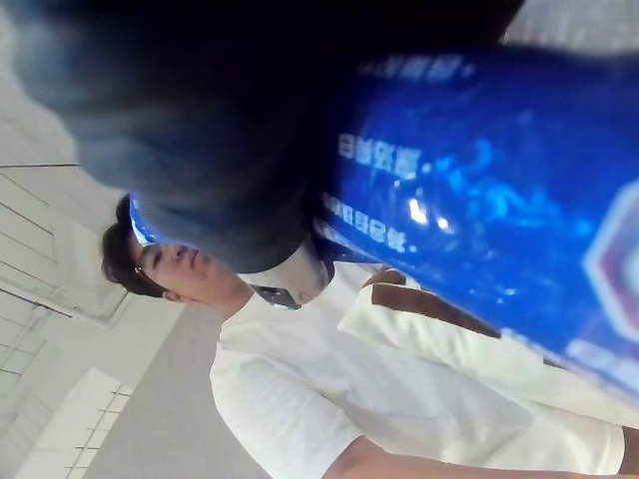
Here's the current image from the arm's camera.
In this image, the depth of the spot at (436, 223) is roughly 0.061 meters.
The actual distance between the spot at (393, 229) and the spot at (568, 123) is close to 0.035 meters.
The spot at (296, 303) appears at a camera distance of 0.118 meters.
